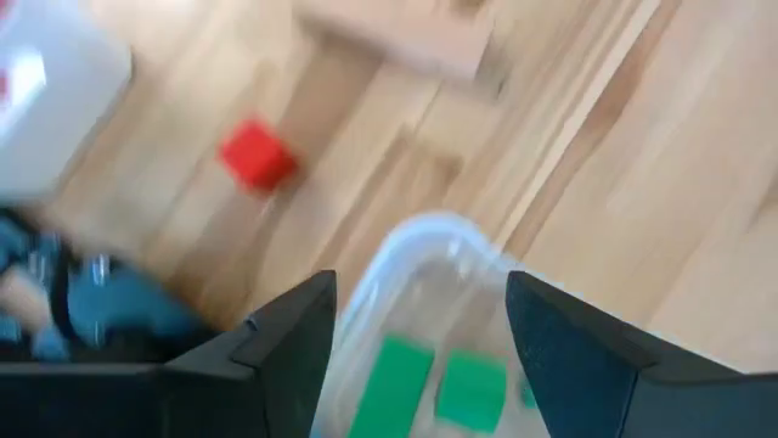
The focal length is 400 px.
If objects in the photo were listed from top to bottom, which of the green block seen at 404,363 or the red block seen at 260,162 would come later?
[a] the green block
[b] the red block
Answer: a
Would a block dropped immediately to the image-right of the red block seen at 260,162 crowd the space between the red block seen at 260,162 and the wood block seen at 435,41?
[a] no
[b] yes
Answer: b
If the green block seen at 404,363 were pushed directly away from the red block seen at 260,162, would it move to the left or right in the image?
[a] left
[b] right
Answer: b
